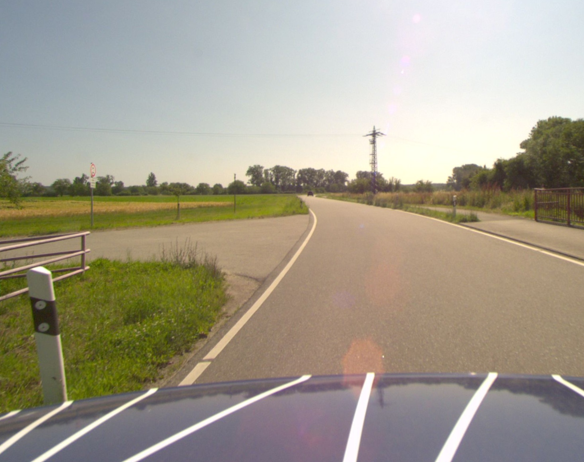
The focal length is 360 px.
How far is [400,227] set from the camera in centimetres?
1418

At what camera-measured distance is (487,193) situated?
2150 cm

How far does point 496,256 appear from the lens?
7.34 metres

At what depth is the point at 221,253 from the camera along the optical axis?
35.6ft

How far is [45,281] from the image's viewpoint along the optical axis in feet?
27.5

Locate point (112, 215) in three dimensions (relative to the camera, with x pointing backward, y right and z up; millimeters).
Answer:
(-36355, -15133, 1573)

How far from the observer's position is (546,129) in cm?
6284

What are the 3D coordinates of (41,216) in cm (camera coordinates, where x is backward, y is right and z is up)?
(-3392, -1905, 143)

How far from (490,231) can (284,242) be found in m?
6.83

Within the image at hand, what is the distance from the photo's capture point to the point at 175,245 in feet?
42.5

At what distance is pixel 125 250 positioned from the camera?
12.5m

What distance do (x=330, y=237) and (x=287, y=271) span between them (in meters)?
4.75

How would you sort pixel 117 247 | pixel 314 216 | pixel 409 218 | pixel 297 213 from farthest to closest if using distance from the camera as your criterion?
pixel 297 213 > pixel 314 216 > pixel 409 218 > pixel 117 247

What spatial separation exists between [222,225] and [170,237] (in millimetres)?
3965

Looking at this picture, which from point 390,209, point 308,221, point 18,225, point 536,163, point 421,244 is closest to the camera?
point 421,244

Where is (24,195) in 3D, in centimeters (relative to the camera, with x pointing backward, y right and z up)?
(-2122, -1272, 192)

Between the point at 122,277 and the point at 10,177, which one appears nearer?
the point at 122,277

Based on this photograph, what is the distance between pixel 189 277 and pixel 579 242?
908 centimetres

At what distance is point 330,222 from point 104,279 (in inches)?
434

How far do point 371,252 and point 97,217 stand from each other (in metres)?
30.8

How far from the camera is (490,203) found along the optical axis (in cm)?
1968

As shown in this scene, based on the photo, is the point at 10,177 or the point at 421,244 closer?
the point at 421,244

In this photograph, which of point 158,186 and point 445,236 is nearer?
point 445,236
